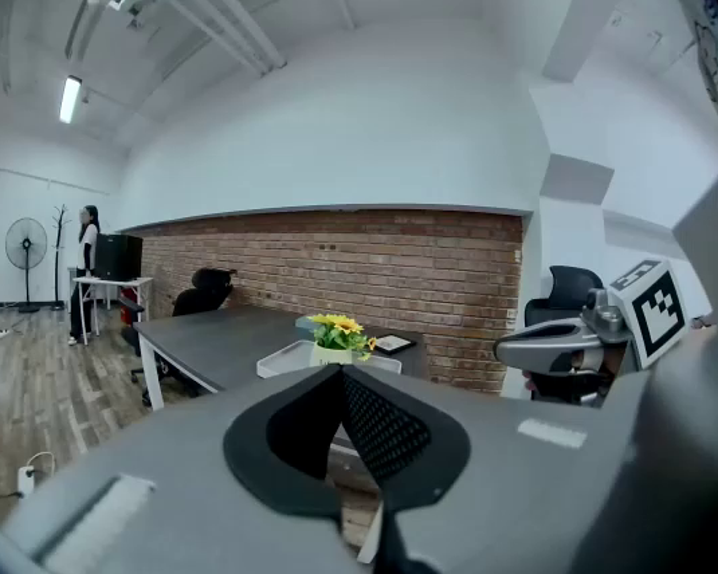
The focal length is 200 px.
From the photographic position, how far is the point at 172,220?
4.604ft

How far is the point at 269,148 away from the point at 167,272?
1.747 meters

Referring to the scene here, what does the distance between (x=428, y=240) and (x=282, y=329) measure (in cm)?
86.5

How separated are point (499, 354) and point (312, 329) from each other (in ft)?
2.914

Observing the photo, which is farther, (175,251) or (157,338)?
(175,251)

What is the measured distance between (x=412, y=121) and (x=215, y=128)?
1.654m

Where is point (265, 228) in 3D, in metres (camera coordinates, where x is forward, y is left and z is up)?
(1.263, 0.645, 0.400)

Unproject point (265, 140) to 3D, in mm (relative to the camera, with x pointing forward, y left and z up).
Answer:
(1080, 626, 1001)

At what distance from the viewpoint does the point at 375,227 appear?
1.091 m

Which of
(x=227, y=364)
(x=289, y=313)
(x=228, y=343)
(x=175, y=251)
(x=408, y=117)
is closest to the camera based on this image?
(x=227, y=364)

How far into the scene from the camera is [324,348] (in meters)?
0.556

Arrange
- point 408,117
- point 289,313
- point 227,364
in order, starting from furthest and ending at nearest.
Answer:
point 289,313 > point 408,117 > point 227,364

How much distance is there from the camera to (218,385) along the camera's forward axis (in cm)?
42.2

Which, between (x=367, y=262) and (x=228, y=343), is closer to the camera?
(x=228, y=343)

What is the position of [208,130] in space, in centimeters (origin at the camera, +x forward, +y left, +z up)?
(121.3, 132.9, 139.9)

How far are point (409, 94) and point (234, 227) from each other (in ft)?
4.912

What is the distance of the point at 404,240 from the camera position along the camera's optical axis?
1058 millimetres

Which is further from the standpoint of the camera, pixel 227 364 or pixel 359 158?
pixel 359 158

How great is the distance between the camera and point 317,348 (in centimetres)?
56.1

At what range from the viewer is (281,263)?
49.01 inches

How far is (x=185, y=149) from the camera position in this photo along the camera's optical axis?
1.303 m

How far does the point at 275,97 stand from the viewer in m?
1.043

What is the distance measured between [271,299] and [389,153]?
1138 mm
